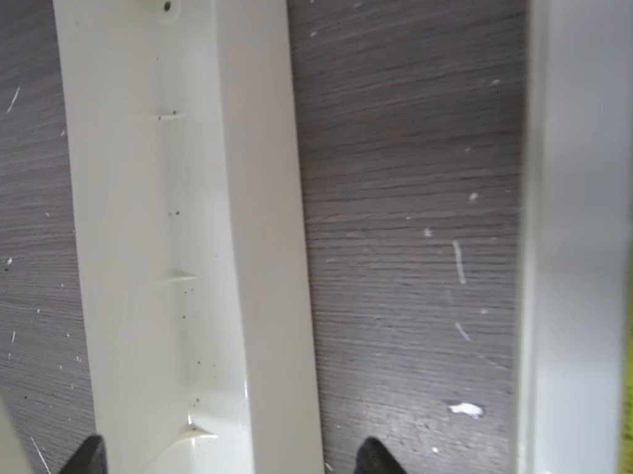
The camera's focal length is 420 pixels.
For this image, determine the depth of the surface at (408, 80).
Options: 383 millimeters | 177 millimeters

177 millimeters

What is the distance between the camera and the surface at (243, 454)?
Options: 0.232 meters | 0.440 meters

0.232 meters

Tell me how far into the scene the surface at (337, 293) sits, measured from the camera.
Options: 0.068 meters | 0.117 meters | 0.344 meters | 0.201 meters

0.201 meters

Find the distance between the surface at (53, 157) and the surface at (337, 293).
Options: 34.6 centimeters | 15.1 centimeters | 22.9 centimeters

22.9 centimeters

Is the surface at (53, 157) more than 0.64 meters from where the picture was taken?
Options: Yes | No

No

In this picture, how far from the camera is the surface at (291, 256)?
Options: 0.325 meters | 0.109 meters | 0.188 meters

0.188 meters

